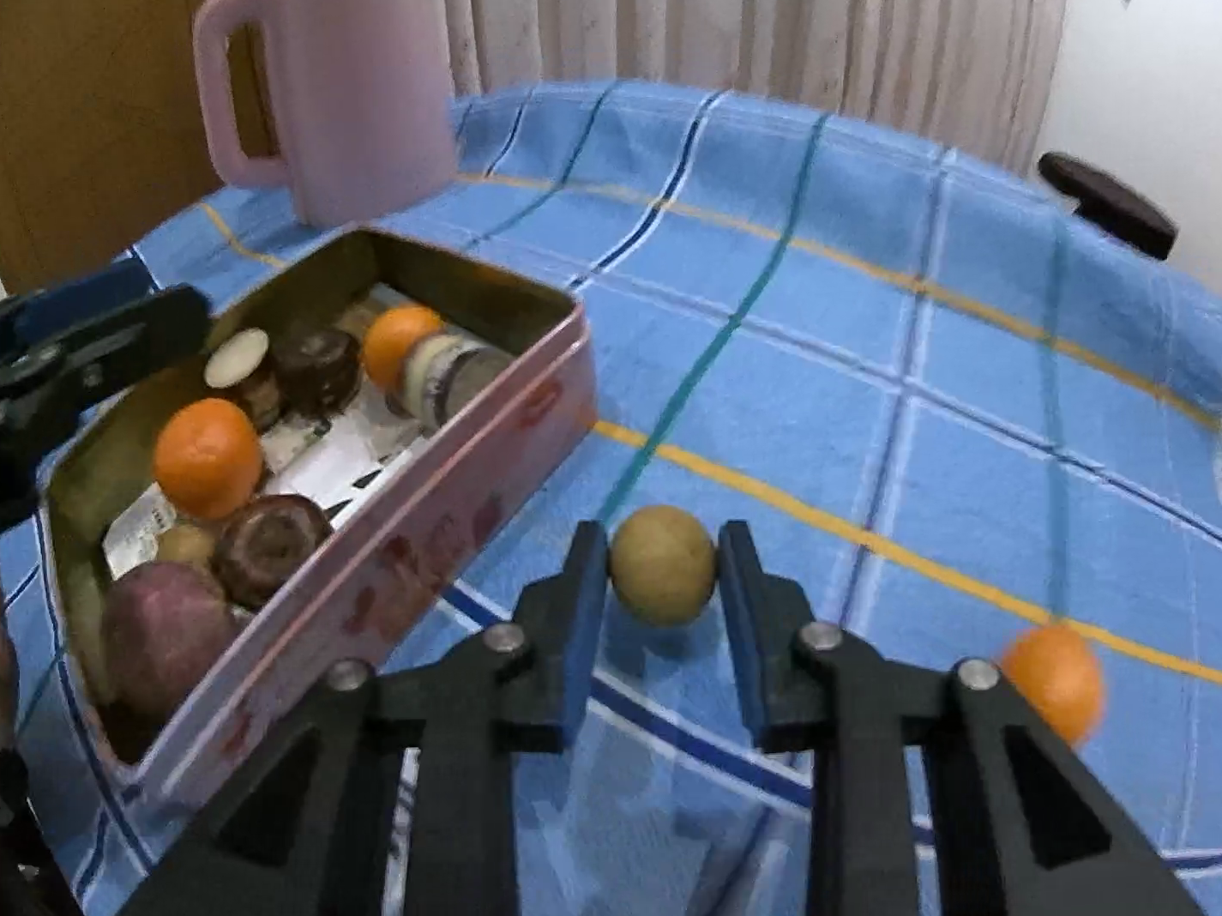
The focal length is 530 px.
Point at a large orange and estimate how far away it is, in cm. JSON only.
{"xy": [399, 328], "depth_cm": 17.3}
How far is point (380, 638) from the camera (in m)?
0.116
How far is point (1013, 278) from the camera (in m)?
0.226
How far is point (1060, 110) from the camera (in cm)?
149.5
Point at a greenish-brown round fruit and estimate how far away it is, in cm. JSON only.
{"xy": [661, 548], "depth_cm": 11.1}
